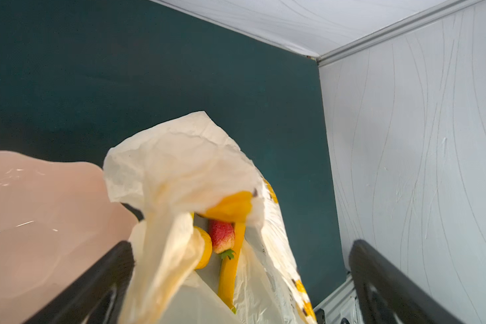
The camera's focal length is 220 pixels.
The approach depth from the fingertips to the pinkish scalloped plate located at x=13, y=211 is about 143 millimeters.
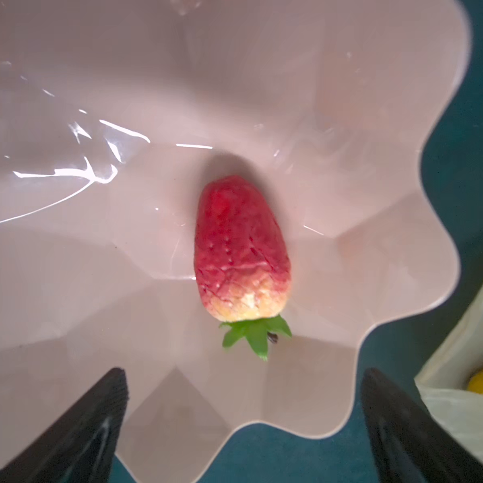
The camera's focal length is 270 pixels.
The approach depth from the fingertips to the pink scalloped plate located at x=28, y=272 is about 54 millimeters.
